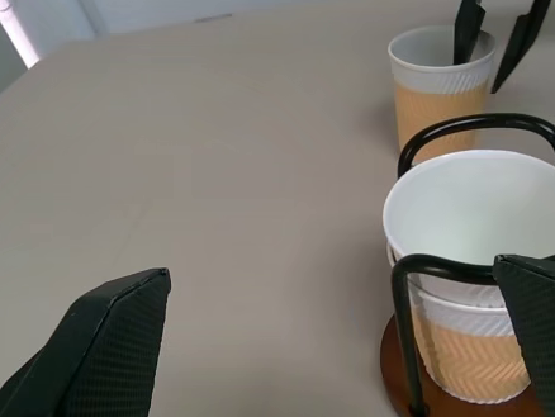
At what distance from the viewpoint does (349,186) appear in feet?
1.224

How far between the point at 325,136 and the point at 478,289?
266mm

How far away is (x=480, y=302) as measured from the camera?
183 millimetres

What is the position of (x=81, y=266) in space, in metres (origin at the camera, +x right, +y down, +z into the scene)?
(-0.152, 0.046, 0.386)

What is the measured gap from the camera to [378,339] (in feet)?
0.914

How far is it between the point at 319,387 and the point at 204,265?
0.128 metres

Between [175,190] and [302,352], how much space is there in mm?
202

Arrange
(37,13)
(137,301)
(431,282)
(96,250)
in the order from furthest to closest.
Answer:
(37,13) > (96,250) > (431,282) > (137,301)

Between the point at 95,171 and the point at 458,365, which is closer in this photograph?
the point at 458,365

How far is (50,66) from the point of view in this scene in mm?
789

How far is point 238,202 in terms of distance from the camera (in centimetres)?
39.5

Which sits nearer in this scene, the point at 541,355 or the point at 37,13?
the point at 541,355

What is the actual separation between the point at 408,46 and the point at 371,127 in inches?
2.93

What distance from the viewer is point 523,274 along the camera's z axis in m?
0.093

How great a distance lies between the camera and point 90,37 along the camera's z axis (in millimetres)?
870

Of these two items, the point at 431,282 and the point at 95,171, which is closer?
the point at 431,282

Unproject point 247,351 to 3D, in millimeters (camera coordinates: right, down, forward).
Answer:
(-17, 84, 291)

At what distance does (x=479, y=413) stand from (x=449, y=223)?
90 millimetres

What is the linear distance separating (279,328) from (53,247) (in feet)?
0.732

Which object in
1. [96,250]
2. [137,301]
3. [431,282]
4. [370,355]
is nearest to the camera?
[137,301]

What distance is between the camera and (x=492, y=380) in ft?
0.711

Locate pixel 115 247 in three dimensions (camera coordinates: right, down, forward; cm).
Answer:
(-12.7, 3.1, 39.3)

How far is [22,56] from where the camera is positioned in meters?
0.850
